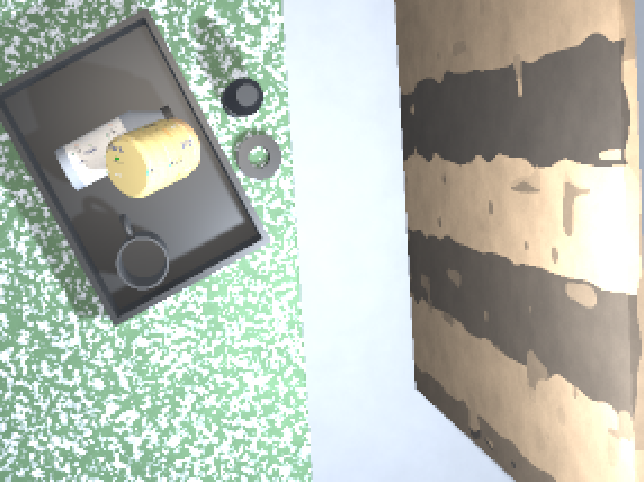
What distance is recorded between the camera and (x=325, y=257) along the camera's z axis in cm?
204.7

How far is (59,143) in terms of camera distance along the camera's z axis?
1.289 meters

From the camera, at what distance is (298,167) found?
6.610 ft

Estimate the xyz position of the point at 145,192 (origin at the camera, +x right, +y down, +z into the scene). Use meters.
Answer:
(-0.237, -0.065, 1.165)

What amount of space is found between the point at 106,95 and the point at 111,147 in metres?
0.164

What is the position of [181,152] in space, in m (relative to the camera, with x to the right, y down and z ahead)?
(-0.192, -0.122, 1.189)

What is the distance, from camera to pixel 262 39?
4.371 feet

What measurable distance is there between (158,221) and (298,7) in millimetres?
839

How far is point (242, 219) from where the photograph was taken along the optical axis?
1351mm

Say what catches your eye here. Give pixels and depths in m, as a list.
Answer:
- mug (142, 257): 1.325 m
- jar (151, 156): 1.144 m

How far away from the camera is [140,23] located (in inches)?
49.90

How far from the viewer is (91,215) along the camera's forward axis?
1.308m

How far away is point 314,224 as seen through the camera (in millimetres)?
2035
